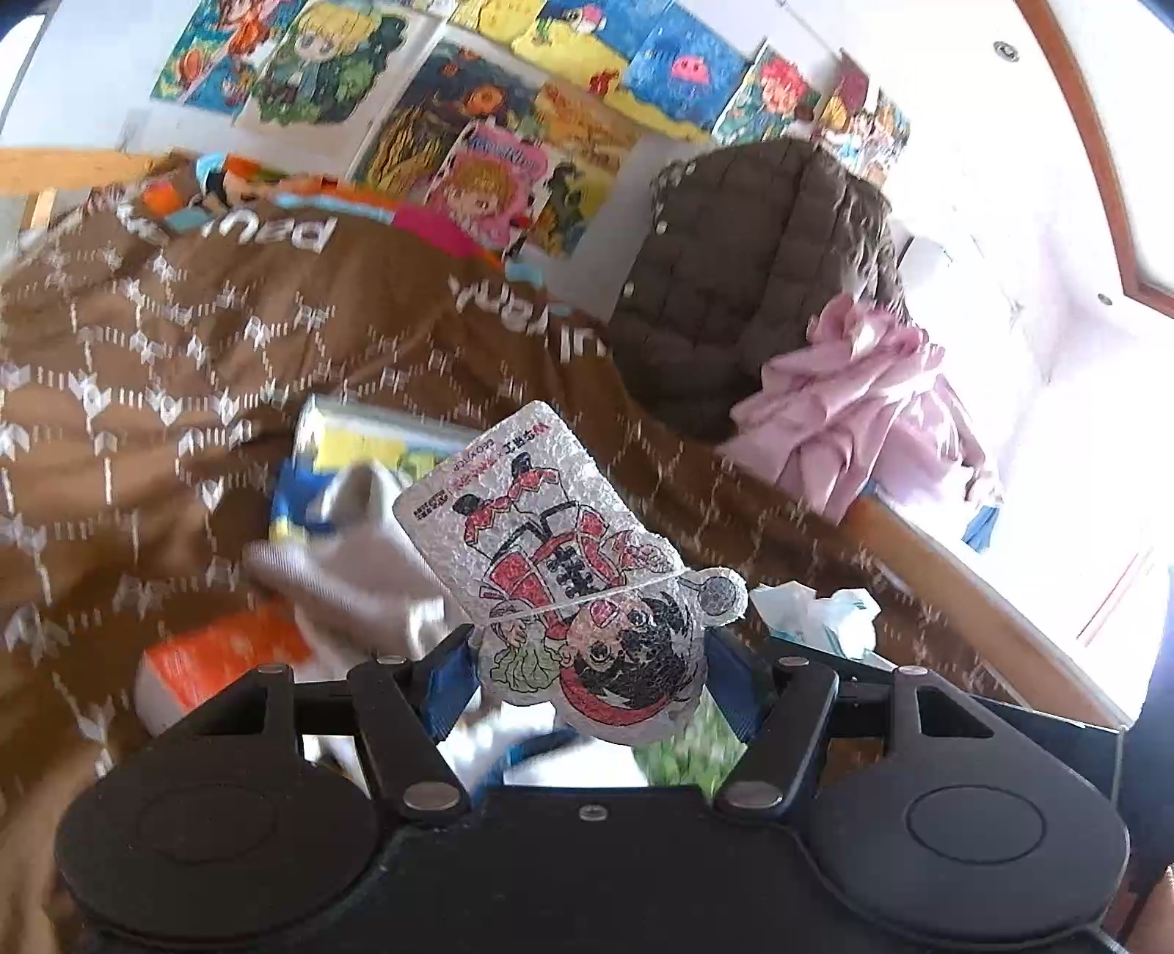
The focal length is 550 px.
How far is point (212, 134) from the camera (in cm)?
72.0
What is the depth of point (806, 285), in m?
0.799
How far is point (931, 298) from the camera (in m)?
1.531
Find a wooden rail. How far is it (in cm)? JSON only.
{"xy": [954, 565], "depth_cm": 55.4}
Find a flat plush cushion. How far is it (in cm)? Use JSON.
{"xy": [558, 565], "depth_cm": 13.7}
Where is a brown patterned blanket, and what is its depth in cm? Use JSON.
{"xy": [183, 345], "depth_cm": 39.1}
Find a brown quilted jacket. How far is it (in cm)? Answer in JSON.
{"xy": [741, 257], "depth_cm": 86.7}
